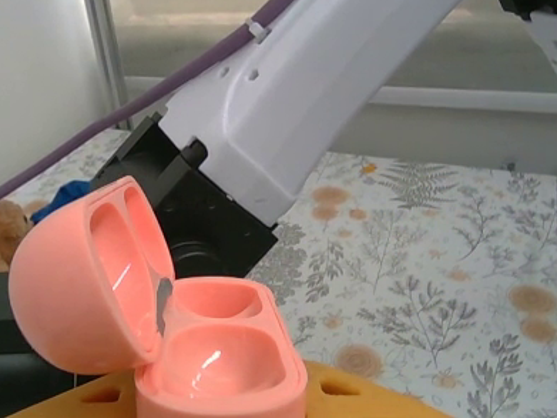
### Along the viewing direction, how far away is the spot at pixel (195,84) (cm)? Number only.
25.1

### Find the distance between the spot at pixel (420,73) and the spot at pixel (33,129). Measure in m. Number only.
0.607

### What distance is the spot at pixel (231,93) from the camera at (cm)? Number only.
22.8

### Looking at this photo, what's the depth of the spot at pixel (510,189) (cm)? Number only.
71.4

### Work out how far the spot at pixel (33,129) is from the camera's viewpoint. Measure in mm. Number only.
861

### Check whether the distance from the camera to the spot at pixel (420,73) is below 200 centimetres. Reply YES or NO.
YES

